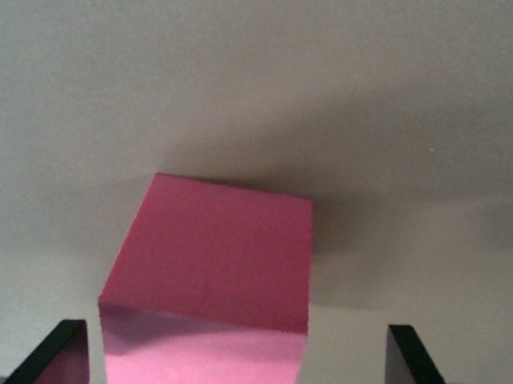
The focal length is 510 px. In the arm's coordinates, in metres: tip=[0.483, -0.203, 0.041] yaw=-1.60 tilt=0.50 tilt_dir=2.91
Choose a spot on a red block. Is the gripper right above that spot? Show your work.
Red block: at (206, 295)
Going straight down, the gripper lands at: (237, 349)
Offset right in the image ≈ -0.008 m
Offset up in the image ≈ 0.029 m
Image right, in the arm's axes = (cos(yaw), sin(yaw)) = (cos(-1.60), sin(-1.60)) = (-0.029, -1.000)
Image up, in the arm's axes = (-sin(yaw), cos(yaw)) = (1.000, -0.029)
Move = offset right × image right + offset up × image up = -0.008 × (-0.029, -1.000) + 0.029 × (1.000, -0.029) = (0.029, 0.007) m
New position = tip + move = (0.483, -0.203) + (0.029, 0.007) = (0.512, -0.196) m
Distance to move = √(0.029² + 0.007²) = 0.030 m
Lined up (within 0.02 m)? 0.030 ≥ 0.02, so no
